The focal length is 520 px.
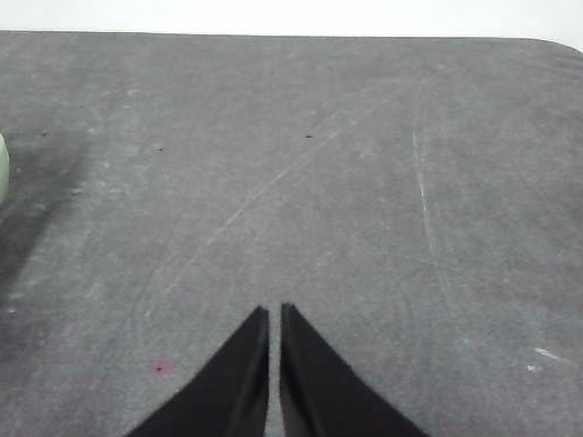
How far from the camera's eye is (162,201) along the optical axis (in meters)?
0.36

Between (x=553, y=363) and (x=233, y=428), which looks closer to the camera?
(x=233, y=428)

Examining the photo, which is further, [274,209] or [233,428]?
[274,209]

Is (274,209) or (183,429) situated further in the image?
(274,209)

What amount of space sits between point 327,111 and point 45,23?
410 millimetres

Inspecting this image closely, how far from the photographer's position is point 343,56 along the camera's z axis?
62.6 cm

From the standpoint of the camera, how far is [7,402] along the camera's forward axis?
229 millimetres

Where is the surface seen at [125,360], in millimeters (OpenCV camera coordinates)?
(-80, 69, 251)

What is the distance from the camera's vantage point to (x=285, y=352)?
0.342ft

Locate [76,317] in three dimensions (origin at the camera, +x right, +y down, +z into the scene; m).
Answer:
(-0.113, 0.052, 0.271)

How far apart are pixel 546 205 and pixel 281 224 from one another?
193 millimetres

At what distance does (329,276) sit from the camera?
12.11 inches

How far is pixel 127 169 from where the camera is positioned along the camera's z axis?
39.1cm

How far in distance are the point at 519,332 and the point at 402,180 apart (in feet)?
0.49

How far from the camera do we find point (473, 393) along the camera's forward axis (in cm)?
24.9

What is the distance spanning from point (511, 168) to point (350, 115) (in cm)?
14.8

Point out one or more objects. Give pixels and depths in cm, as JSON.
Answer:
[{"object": "dark grey table", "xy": [356, 177], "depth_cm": 40.0}]

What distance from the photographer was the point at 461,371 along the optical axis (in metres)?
0.26
